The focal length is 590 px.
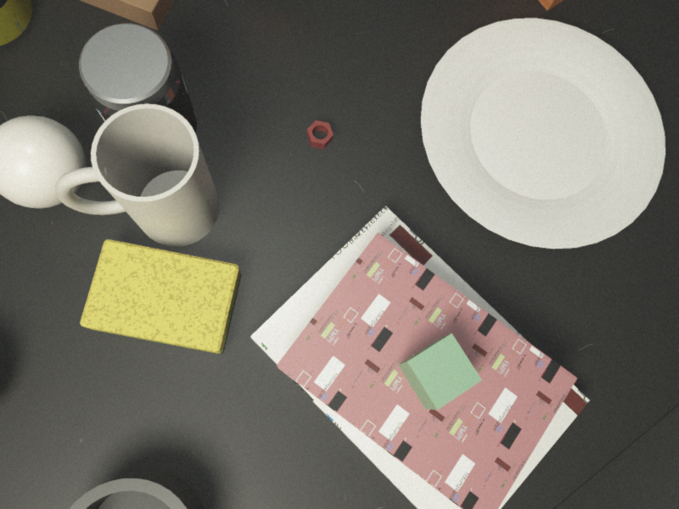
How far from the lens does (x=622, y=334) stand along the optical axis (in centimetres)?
47.2

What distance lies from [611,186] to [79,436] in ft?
1.52

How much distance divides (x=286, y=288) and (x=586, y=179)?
0.885 ft

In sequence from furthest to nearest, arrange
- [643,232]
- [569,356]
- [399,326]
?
[643,232], [569,356], [399,326]

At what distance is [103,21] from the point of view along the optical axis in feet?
1.65

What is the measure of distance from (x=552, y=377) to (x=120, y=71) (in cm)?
36.0

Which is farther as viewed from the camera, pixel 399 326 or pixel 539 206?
pixel 539 206

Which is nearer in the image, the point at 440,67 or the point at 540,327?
the point at 540,327

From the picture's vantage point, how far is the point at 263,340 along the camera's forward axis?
1.413 feet

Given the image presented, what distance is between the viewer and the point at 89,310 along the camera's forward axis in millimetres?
418

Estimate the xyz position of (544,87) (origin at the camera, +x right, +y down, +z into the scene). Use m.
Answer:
(0.181, -0.147, 0.517)

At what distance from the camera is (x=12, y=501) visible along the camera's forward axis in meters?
0.41

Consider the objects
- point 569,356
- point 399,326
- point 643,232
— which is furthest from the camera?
point 643,232

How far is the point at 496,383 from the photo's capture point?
40.7 cm

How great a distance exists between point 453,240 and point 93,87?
28.9 centimetres

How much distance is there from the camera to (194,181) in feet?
1.23

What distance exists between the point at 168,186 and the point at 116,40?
0.387 ft

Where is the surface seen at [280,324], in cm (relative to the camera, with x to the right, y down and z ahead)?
(-4.4, 5.2, 43.5)

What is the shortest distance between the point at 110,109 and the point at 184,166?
0.260 ft

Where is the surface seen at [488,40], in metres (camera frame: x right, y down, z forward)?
(0.131, -0.188, 0.514)

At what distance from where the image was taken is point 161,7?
49.4 centimetres

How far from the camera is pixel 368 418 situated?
39.5 centimetres
